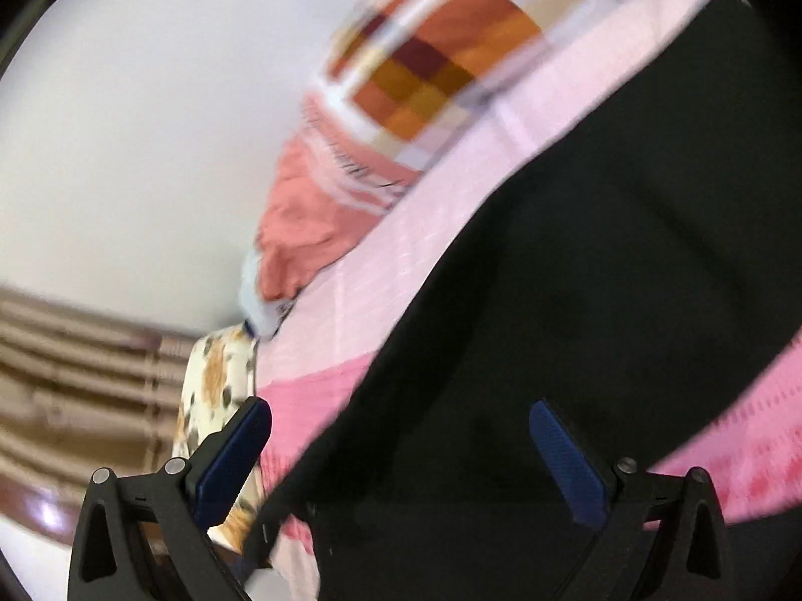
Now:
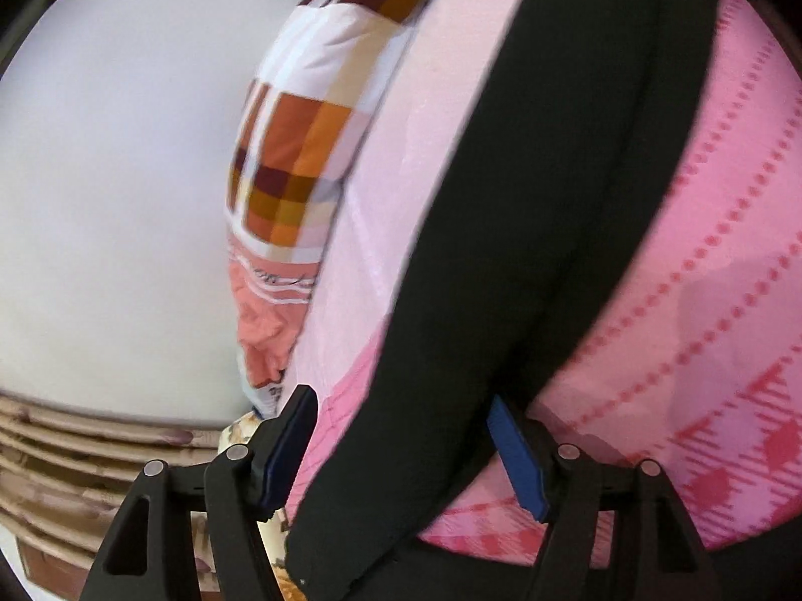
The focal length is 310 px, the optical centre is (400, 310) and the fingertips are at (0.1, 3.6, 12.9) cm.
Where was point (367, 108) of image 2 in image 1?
[555, 37]
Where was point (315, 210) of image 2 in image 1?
[451, 112]
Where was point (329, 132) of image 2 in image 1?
[509, 40]
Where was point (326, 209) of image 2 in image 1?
[459, 118]
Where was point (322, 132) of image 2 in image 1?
[504, 37]
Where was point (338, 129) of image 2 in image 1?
[517, 43]
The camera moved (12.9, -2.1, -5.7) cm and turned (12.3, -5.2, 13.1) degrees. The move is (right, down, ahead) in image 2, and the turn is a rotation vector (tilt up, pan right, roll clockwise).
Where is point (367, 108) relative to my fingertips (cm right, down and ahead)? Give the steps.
Same point in image 1: (555, 37)
Lens distortion: too large to triangulate
Estimated depth: about 25.7 cm
Right of the camera: about -3.2 cm
Down from the camera: about -19.9 cm
From the fingertips = (right, down, depth) - fingertips = (-3.2, -19.9, 25.7) - (0.1, 3.6, 12.9) = (-3.3, -23.5, 12.8) cm
Would the fingertips close on that exact spot? no
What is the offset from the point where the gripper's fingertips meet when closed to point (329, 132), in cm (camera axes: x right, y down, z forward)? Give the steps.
Same point in image 1: (509, 40)
Lens distortion: too large to triangulate
Estimated depth: about 26.8 cm
Right of the camera: about -7.2 cm
Down from the camera: about -17.9 cm
From the fingertips = (right, down, depth) - fingertips = (-7.2, -17.9, 26.8) - (0.1, 3.6, 12.9) = (-7.3, -21.5, 13.9) cm
Would the fingertips close on that exact spot? no
